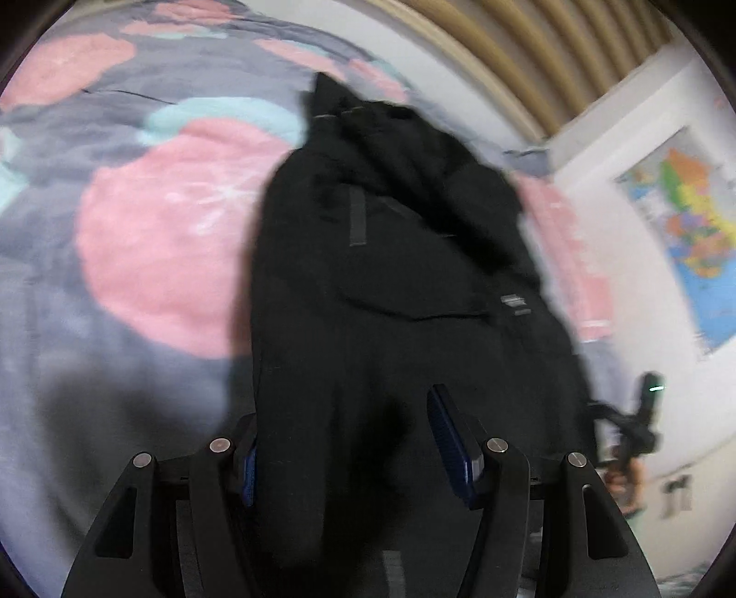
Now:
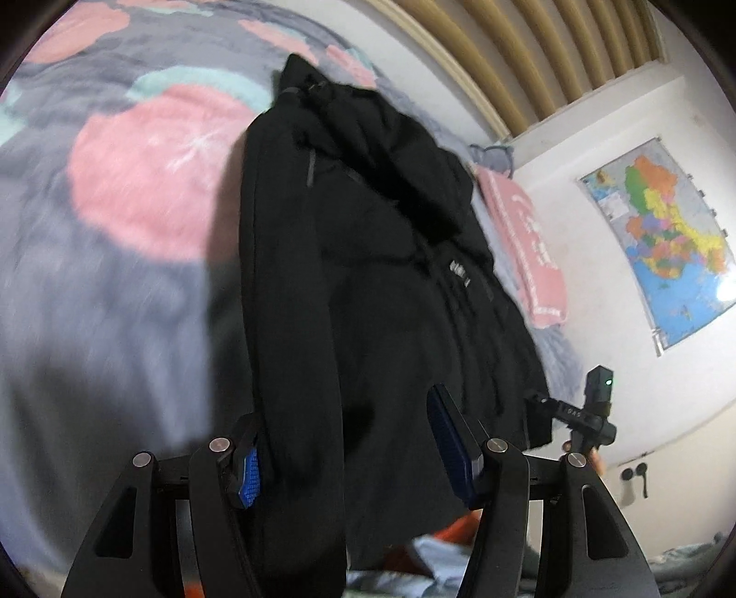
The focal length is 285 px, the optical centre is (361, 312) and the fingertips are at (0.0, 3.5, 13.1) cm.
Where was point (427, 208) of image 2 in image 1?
[485, 241]
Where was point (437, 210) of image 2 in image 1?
[495, 243]
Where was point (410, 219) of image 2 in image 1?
[465, 253]
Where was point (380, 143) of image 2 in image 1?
[429, 172]
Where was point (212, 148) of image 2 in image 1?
[246, 197]
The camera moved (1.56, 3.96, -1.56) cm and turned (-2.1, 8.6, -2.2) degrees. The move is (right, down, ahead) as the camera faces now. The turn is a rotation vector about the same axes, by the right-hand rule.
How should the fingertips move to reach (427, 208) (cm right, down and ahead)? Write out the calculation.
In image 1: (485, 241)
Lens distortion: too large to triangulate
Depth ≈ 31.6 cm
Right of the camera ≈ 7.8 cm
Down from the camera ≈ -12.5 cm
Offset = (right, down, depth) − fingertips = (7.8, -12.5, 31.6) − (0.0, 3.5, 13.1) = (7.8, -16.0, 18.5) cm
Is that point where the fingertips would close? no
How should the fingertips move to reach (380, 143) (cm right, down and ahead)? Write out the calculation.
In image 1: (429, 172)
Lens distortion: too large to triangulate
Depth ≈ 27.8 cm
Right of the camera ≈ 2.1 cm
Down from the camera ≈ -19.0 cm
Offset = (right, down, depth) − fingertips = (2.1, -19.0, 27.8) − (0.0, 3.5, 13.1) = (2.1, -22.5, 14.7) cm
Is that point where the fingertips would close? no
